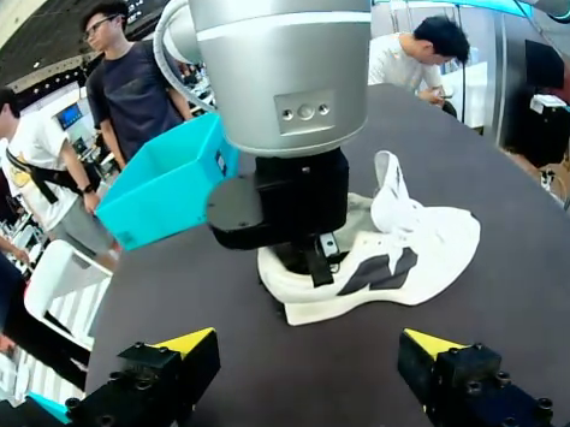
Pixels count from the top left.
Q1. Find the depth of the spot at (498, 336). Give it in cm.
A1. 19.3 centimetres

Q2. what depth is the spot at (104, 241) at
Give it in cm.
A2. 123.9 centimetres

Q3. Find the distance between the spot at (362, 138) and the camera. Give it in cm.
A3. 60.0 centimetres

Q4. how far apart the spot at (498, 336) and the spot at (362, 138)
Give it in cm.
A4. 52.7 centimetres

